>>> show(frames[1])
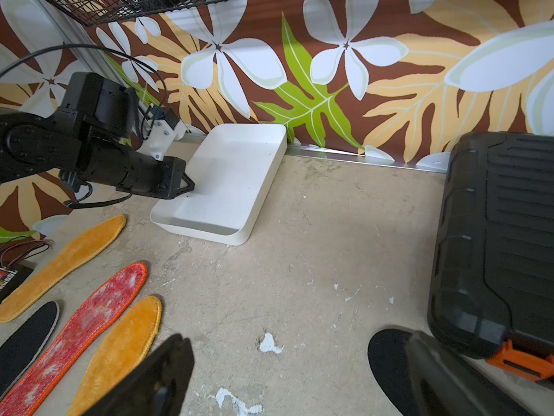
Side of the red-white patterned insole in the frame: left.
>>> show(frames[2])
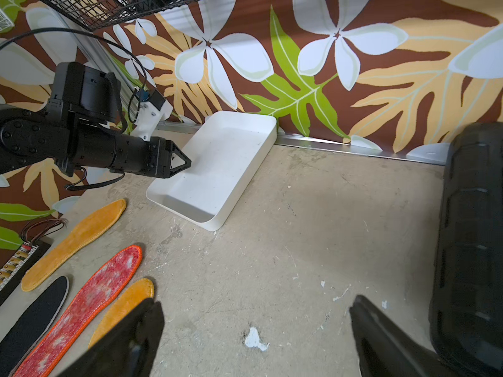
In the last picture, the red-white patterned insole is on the left.
